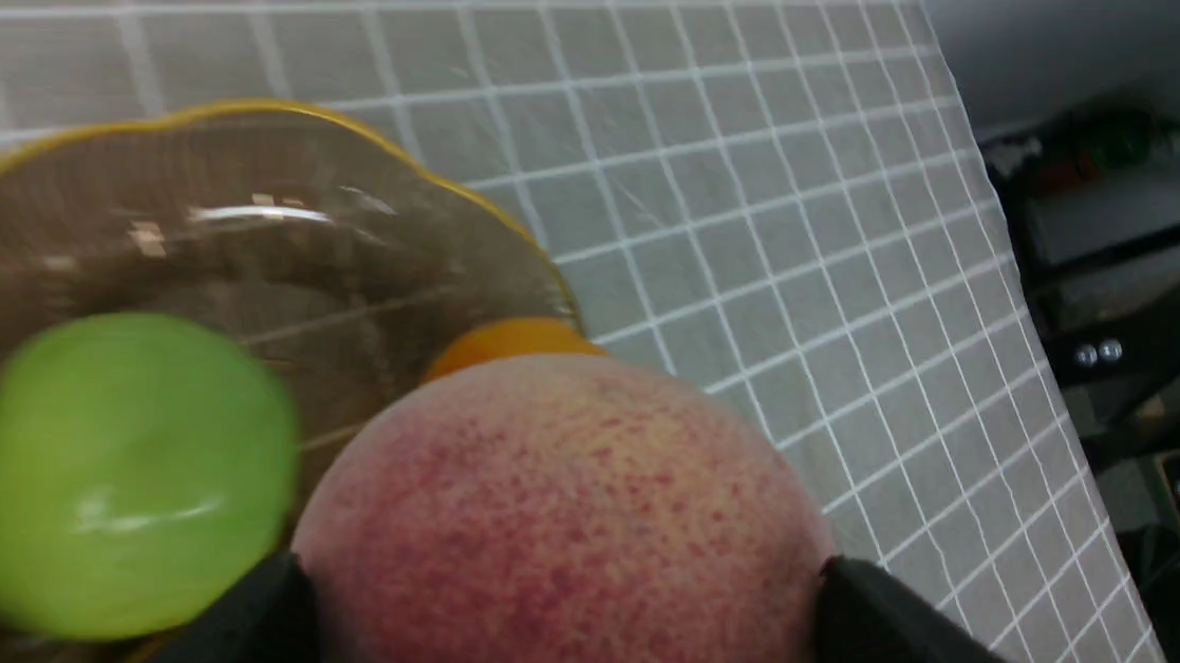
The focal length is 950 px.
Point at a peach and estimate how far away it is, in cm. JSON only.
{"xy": [563, 550], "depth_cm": 10.4}
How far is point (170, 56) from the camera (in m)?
0.330
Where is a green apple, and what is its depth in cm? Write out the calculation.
Position in the image: (125, 474)
Edge pixels: (88, 642), (177, 318)
Apparent size = √((177 − 88)² + (642 − 318)²) = 336 px
Actual size ≈ 8.0 cm
Distance = focal length × actual size / apparent size = 950 × 8.0 / 336 = 22.6 cm
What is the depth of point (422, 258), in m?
0.350
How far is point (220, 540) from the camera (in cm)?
23.0
